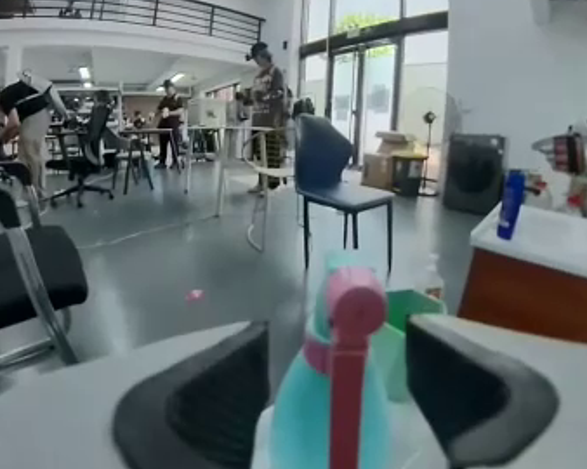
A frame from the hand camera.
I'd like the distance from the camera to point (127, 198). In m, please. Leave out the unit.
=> 2.46
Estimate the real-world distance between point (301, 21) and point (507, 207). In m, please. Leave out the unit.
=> 5.55
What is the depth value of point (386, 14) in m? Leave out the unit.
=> 3.07
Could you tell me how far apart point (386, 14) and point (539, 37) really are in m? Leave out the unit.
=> 2.35
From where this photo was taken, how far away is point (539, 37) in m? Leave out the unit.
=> 1.63
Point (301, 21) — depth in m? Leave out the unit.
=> 4.19
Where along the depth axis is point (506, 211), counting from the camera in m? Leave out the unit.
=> 0.55
